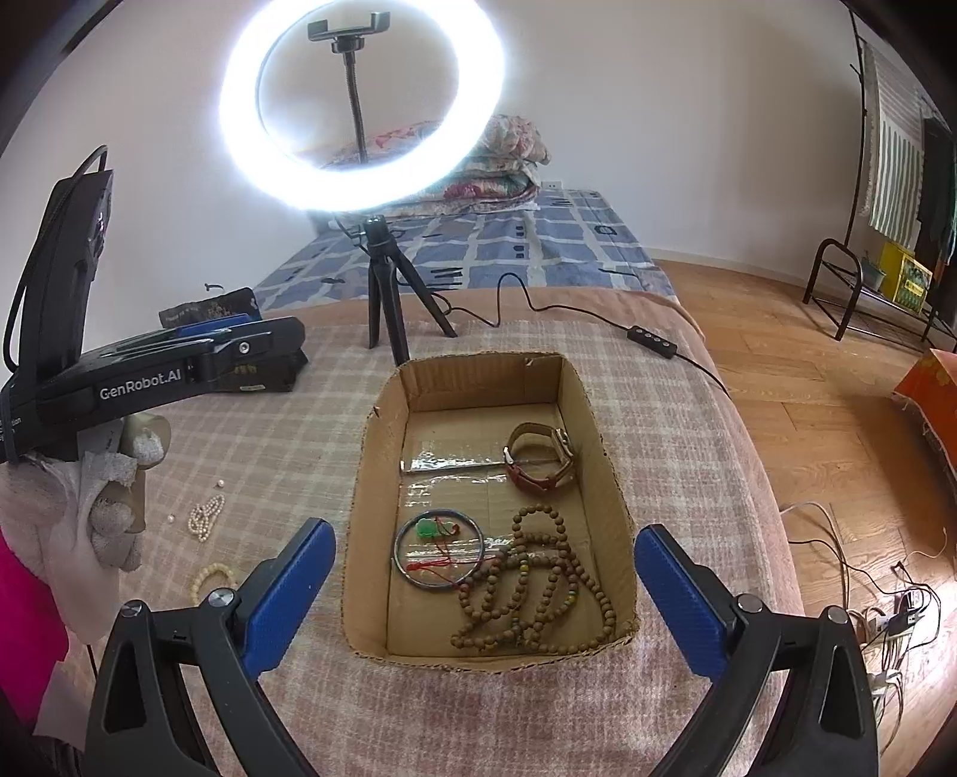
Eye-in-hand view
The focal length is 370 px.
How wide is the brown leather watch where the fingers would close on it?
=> Something like 2.2 inches.
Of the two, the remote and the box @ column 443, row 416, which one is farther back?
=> The remote lies farther out.
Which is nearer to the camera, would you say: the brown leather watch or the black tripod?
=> The brown leather watch is the nearer one.
